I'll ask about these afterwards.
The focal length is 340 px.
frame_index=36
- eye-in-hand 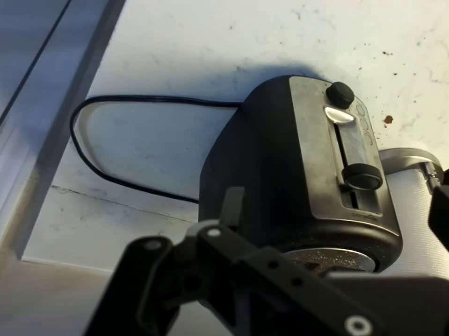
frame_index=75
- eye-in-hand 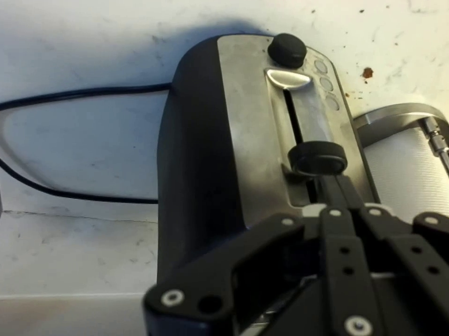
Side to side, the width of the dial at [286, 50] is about 2.8 cm.
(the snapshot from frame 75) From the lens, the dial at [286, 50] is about 24.9 cm away.
